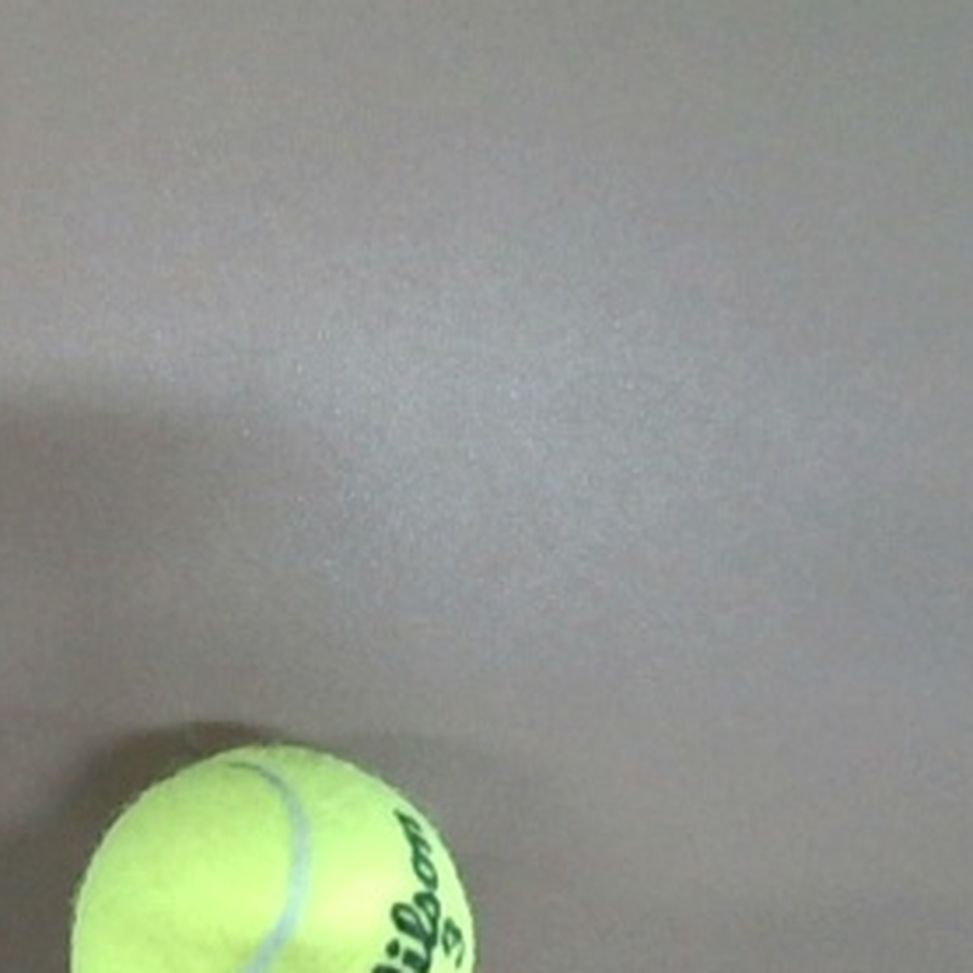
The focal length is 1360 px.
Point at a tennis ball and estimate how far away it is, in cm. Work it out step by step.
Pixel: (274, 925)
Edge pixels: (71, 955), (474, 955)
Size in the image = 474 - 71 = 403 px
Physical size: about 6.6 cm
Distance = focal length * physical size / size in the image = 1360 * 6.6 / 403 = 22.3 cm
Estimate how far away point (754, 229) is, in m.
0.251
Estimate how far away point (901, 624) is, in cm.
26.5
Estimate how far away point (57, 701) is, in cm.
25.2
